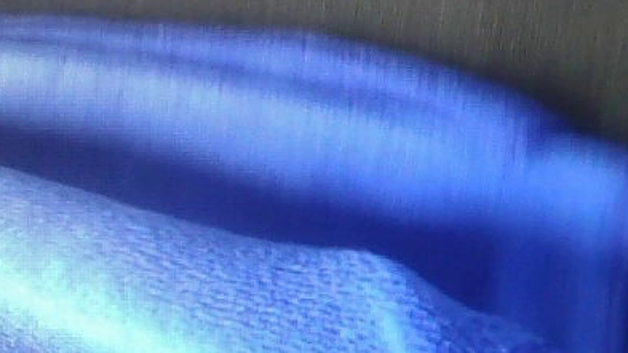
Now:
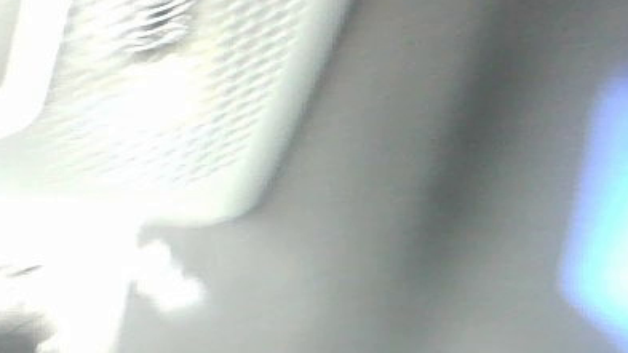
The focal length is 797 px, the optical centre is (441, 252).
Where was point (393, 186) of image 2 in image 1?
out of view
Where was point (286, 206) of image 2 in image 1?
out of view
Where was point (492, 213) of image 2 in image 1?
out of view
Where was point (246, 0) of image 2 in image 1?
out of view
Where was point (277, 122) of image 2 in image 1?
out of view
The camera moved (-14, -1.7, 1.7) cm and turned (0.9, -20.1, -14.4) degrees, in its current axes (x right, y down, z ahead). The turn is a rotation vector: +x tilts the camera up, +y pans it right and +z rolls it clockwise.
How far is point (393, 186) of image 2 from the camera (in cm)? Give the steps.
Match in image 1: out of view, so can't triangulate
Estimated depth ≈ 40.5 cm
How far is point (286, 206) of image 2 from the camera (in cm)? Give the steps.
Match in image 1: out of view, so can't triangulate
Estimated depth ≈ 47.6 cm
